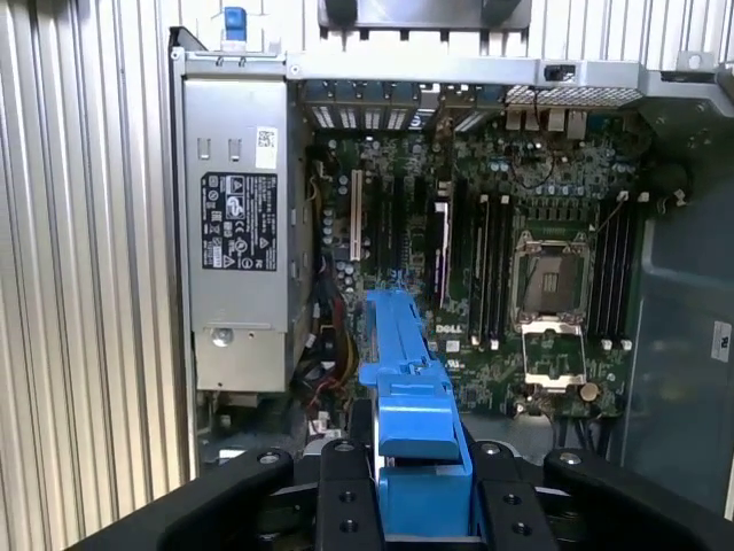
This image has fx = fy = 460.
What distance separates the point at (538, 225) from the point at (462, 483) in millimeters?
393 mm
Work out how far the point at (251, 270) is from the camera's viewpoint. Report lengths in millimeters.
311 mm
Tell me which of the point at (146, 347) and the point at (270, 71) sits nearer to the lens.
the point at (270, 71)
How much distance separates the camera from the point at (538, 225) in millimeters?
455 mm
What's the z-distance of the point at (462, 483) from the camera in millimeters?
108 mm
